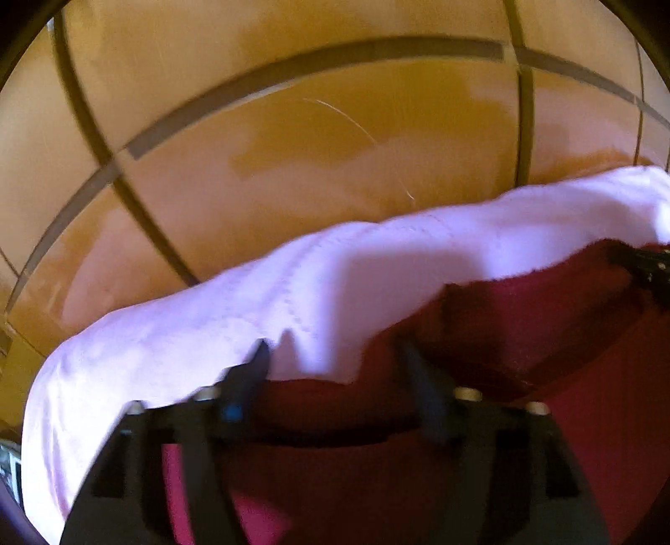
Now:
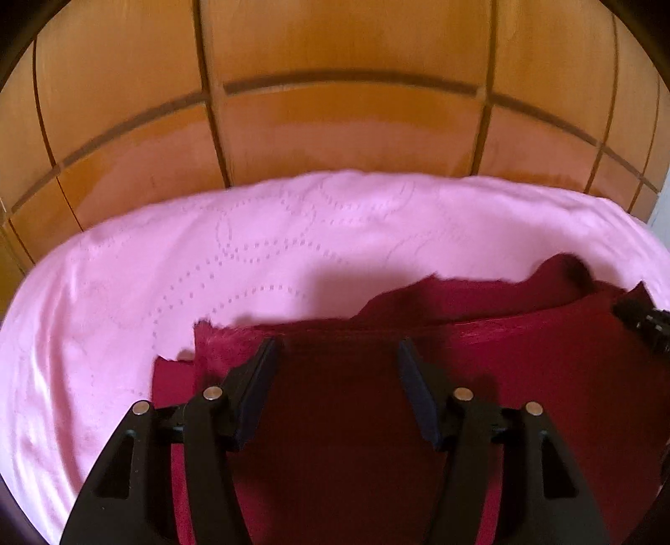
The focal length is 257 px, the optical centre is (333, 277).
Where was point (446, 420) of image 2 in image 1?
on the gripper
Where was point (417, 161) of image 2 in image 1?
[444, 177]
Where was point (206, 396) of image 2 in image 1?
on the gripper
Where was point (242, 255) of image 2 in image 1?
hidden
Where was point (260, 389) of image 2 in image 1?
on the gripper
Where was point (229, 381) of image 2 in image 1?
on the gripper
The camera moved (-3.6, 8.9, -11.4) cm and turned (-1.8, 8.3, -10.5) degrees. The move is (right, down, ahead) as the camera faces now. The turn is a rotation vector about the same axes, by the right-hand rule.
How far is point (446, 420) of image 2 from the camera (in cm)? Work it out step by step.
In image 1: it moves with the camera, so can't triangulate
Depth ≈ 6.8 cm
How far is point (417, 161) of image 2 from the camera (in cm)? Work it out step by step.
In image 1: (444, 177)
Lens distortion: too large to triangulate
Depth ≈ 34.3 cm
